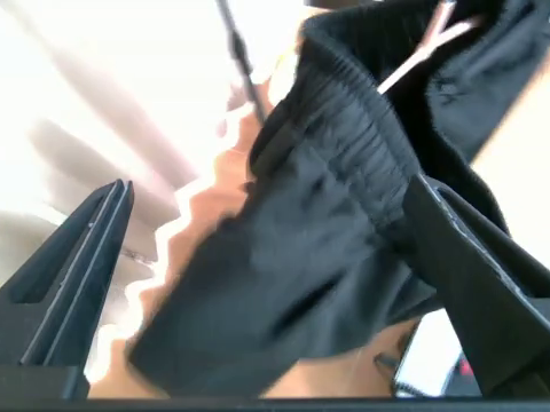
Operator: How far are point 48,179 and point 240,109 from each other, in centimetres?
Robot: roughly 94.6 centimetres
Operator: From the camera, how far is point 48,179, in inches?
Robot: roughly 35.2 inches
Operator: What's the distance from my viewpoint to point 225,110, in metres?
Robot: roughly 1.541 metres
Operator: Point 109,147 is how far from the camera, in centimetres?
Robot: roughly 105.1 centimetres
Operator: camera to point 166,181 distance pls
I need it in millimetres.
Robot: roughly 1422 millimetres
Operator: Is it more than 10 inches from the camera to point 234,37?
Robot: yes
